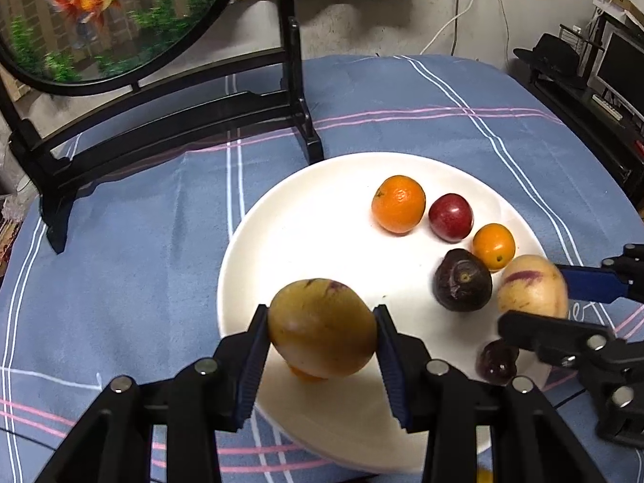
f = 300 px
If the yellow fruit at x=321, y=328 and the red fruit at x=452, y=218 were towed in a line straight toward the camera, would the red fruit at x=452, y=218 be in front?
No
Suppose the image is mirrored so that its top and bottom trade places. Is the blue striped cloth at x=127, y=300 then on the right or left side?
Left
Suppose the image is rotated so its right edge becomes the top edge. Would the red fruit at x=452, y=218 be below or above the yellow fruit at x=321, y=328?
Above
Which vertical line of a 3x3 composition grid lies farther from the red fruit at x=452, y=218: left or right?
Left
